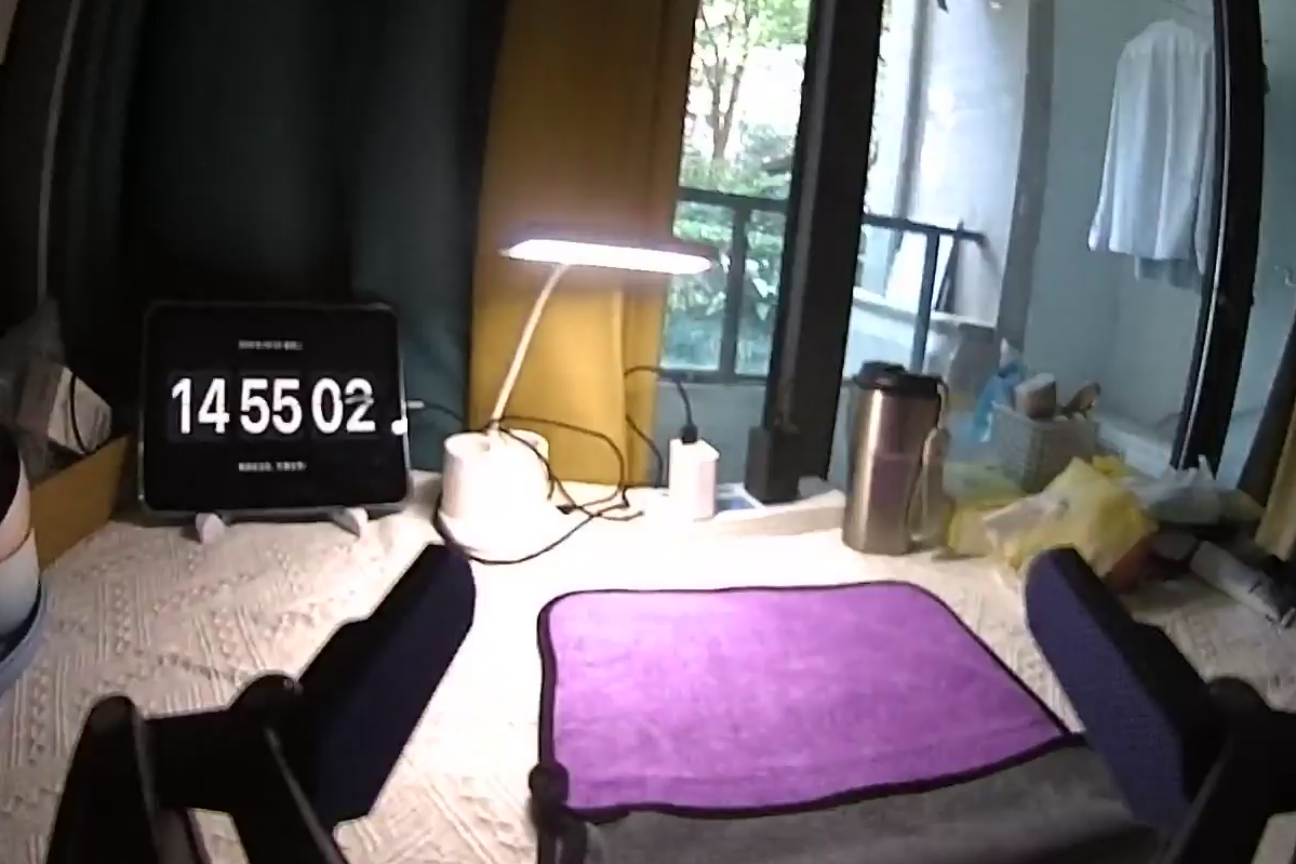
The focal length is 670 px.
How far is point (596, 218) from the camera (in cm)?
53.6
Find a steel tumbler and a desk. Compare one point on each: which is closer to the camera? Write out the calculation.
Steel tumbler: at (891, 463), depth: about 54.8 cm
Desk: at (242, 641), depth: about 29.3 cm
Depths: 29.3 < 54.8
Answer: desk
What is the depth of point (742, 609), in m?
0.451
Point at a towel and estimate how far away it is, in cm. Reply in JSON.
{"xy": [804, 706], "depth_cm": 34.6}
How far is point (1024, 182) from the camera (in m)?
2.265
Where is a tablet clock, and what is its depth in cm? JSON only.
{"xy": [275, 409], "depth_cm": 45.1}
